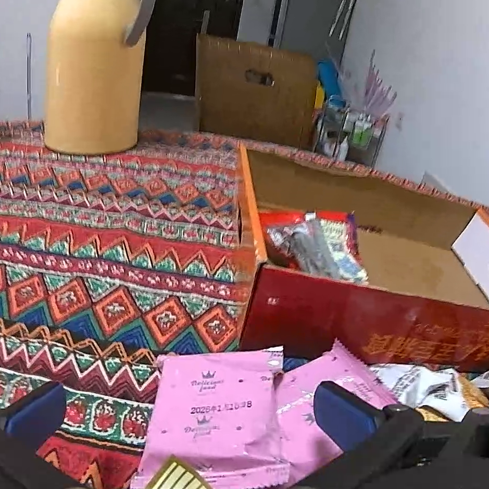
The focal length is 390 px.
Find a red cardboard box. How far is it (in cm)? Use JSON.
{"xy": [435, 304], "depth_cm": 21.5}
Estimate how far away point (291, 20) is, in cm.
232.7
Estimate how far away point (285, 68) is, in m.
1.027
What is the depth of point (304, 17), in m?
2.302
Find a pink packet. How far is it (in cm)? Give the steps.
Pixel: (212, 417)
Endpoints: (148, 425), (275, 418)
Size in pixels = √((275 − 148)² + (425 − 418)²) = 127 px
True size ≈ 6.2 cm
Depth = focal length × true size / size in pixels = 390 × 6.2 / 127 = 19.0 cm
